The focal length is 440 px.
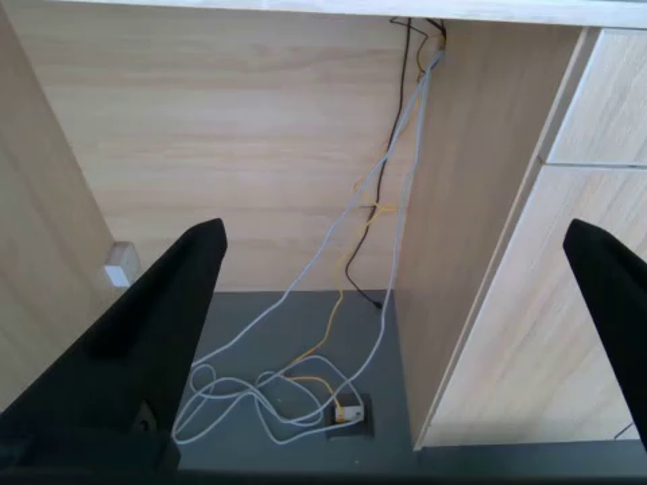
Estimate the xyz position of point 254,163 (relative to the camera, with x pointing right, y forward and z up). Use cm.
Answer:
(-14.2, 99.7, 16.4)

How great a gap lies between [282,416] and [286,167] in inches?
22.23

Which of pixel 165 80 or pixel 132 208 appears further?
pixel 132 208

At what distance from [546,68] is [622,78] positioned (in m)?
0.068

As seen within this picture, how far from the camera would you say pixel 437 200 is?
0.780 meters

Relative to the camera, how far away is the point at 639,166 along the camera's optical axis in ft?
1.348

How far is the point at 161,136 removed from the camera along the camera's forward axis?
0.962 m

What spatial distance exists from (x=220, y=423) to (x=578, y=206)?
91.2 cm

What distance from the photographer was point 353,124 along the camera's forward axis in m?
0.923

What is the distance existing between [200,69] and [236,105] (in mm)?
88

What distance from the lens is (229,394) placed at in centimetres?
110.2

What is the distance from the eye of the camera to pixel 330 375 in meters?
1.115

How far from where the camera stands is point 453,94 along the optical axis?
69.3 cm

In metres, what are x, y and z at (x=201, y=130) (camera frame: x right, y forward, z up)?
(-0.238, 0.947, 0.221)

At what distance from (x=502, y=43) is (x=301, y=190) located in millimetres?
598

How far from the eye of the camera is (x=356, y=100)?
0.885 meters

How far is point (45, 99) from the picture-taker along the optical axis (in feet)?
2.975

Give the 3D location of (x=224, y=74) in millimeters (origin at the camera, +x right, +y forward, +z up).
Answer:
(-176, 866, 304)

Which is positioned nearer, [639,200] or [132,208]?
[639,200]

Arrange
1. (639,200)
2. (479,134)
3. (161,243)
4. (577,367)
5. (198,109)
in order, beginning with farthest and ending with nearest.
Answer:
(161,243) > (198,109) > (577,367) > (479,134) > (639,200)

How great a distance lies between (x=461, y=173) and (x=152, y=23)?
1.895 ft

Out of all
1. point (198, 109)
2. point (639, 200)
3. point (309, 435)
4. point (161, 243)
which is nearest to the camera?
point (639, 200)
